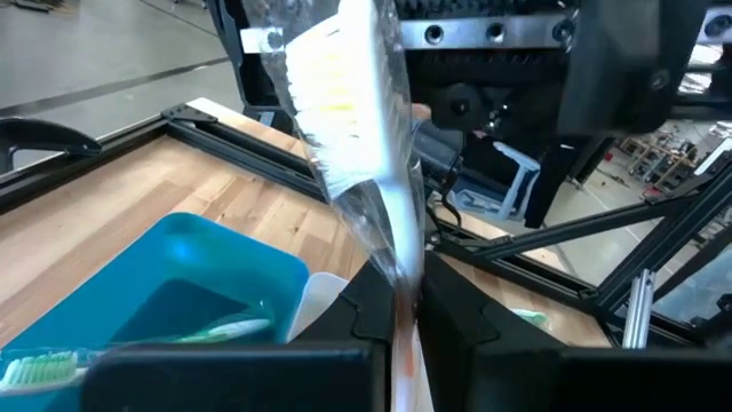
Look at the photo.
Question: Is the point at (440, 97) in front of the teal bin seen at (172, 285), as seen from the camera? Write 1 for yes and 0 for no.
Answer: 1

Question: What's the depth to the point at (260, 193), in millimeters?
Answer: About 508 millimeters.

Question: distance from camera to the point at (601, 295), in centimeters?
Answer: Close to 59.8 centimeters.

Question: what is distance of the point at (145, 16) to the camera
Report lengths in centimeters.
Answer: Maybe 409.5 centimeters.

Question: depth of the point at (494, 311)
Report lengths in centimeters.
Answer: It's about 6.9 centimeters away.

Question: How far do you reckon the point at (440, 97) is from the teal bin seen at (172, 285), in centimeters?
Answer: It's about 29.2 centimeters.

